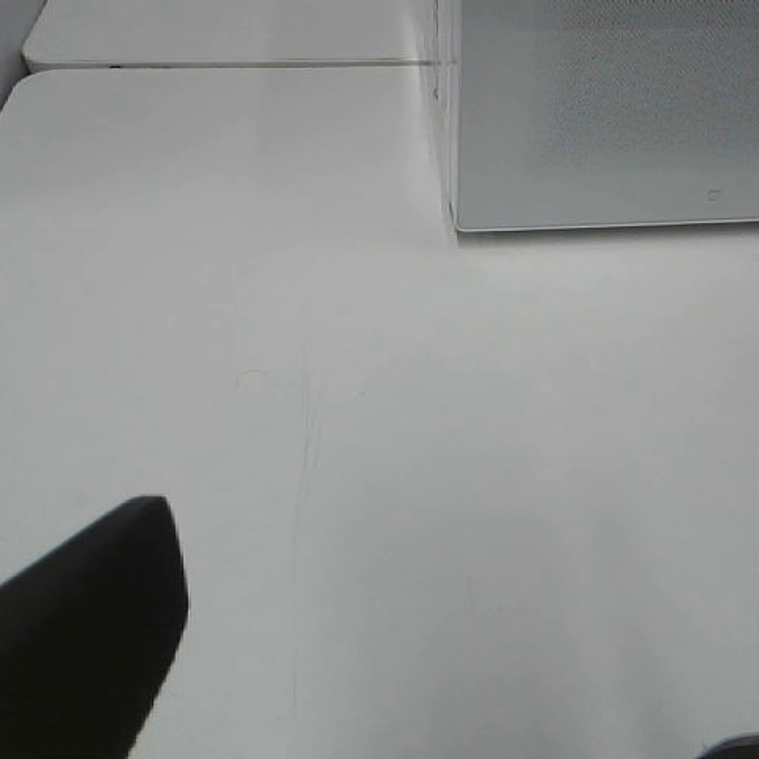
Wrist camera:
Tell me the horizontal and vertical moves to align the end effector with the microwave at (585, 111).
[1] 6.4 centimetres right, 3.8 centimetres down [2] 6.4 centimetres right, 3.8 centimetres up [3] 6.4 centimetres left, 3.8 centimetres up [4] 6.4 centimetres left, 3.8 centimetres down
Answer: 2
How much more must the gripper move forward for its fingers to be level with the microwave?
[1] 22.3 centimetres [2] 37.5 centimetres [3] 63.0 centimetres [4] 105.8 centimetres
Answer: 2
